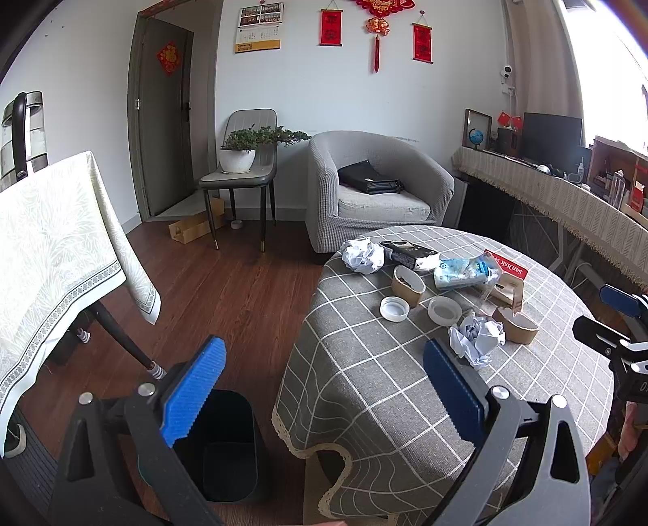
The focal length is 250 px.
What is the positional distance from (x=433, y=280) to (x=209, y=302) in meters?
0.970

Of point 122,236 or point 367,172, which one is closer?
point 122,236

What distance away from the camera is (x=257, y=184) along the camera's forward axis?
1.215 m

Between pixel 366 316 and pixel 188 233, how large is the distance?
1550mm

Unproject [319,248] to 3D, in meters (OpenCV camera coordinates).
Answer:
(-0.013, -0.096, 1.184)

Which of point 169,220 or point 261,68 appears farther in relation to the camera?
point 169,220

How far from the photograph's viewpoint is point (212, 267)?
1.248 metres

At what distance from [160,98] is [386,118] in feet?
6.719

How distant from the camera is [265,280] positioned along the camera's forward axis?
1.176 m

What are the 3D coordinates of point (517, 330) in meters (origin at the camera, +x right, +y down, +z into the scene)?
(0.216, 0.069, 0.207)

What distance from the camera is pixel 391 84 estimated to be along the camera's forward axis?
1260 mm

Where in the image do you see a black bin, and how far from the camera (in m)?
[221,441], 0.511 m

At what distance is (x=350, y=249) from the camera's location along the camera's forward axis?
0.981 ft

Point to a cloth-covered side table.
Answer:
(53, 243)

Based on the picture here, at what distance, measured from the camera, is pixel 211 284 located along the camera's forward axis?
1.126 metres

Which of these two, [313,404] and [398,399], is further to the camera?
[313,404]

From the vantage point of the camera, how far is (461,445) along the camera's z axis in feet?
0.419

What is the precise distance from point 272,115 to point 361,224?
3.150 ft

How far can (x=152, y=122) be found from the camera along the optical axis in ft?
5.213
